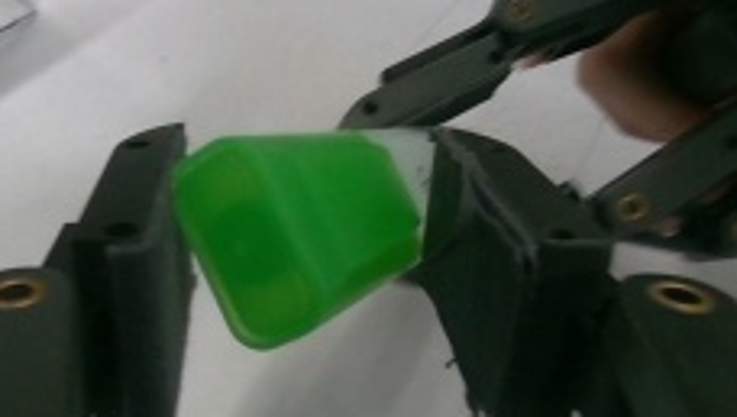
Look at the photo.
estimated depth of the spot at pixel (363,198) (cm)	10.4
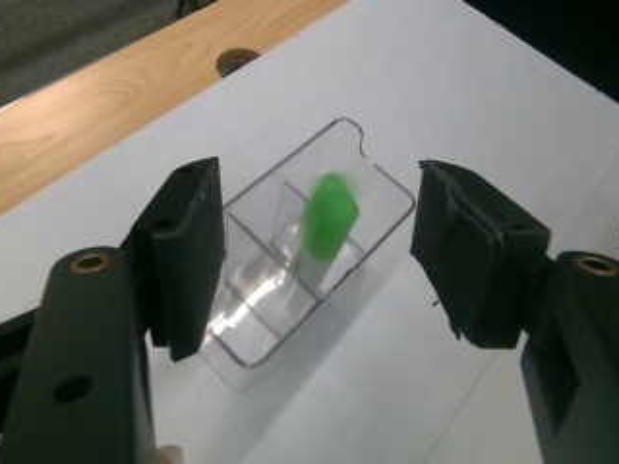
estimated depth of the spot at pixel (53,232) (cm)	27.0
